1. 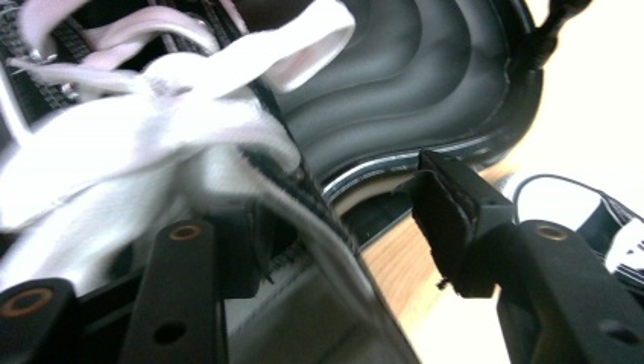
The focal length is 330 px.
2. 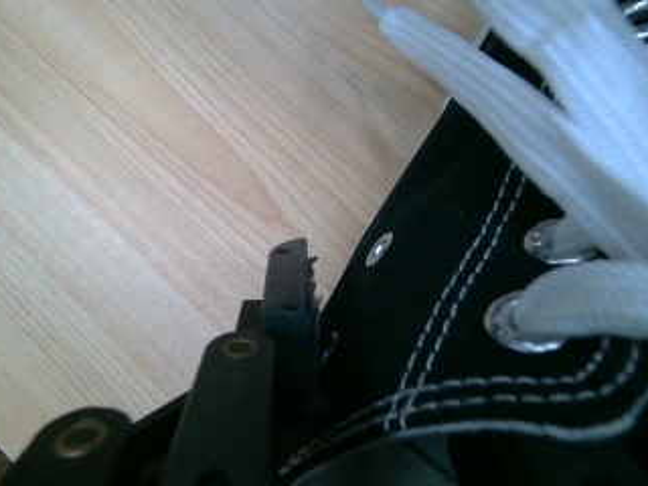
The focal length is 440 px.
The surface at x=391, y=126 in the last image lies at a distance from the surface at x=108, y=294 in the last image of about 10.5 centimeters.
